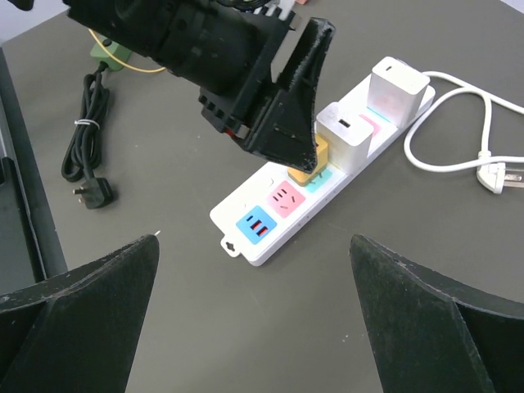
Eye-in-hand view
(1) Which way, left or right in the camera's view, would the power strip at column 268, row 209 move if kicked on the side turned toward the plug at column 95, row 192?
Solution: right
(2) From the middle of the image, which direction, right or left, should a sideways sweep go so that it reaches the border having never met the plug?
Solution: right
